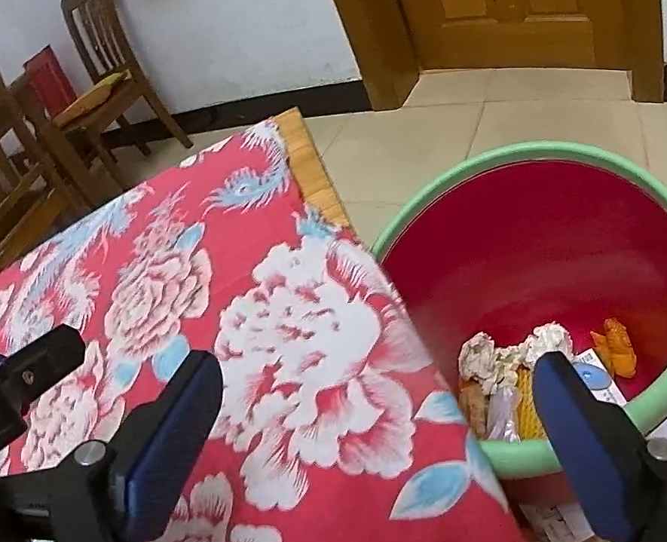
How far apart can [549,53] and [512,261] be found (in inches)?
51.35

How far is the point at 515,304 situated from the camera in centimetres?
44.1

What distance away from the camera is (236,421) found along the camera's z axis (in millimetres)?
246

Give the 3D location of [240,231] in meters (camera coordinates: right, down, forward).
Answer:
(-0.076, -0.031, 0.369)

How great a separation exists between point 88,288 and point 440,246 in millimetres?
334

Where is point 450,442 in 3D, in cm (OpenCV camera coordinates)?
(5.1, 7.8, 19.5)

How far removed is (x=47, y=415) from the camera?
30.9 cm

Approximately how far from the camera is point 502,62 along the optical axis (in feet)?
4.754

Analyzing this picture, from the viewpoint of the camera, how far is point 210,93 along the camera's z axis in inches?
72.64

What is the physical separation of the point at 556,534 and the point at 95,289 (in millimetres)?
483

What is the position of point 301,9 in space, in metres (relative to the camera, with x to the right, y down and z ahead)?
(-0.127, -0.869, 1.377)

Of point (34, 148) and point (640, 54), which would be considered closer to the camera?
point (640, 54)

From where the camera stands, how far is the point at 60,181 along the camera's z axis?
1.197 m

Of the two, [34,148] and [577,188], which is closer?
[577,188]

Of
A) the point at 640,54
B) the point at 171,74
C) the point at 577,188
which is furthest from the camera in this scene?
the point at 171,74

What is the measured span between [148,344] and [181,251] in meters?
0.096

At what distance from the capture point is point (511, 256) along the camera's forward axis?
1.297ft

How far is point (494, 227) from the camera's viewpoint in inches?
14.77

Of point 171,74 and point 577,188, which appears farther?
point 171,74

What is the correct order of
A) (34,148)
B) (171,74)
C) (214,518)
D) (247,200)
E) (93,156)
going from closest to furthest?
(214,518), (247,200), (34,148), (93,156), (171,74)

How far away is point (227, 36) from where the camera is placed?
1577 millimetres

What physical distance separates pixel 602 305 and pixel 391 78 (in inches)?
50.54

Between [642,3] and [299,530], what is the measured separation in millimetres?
1340
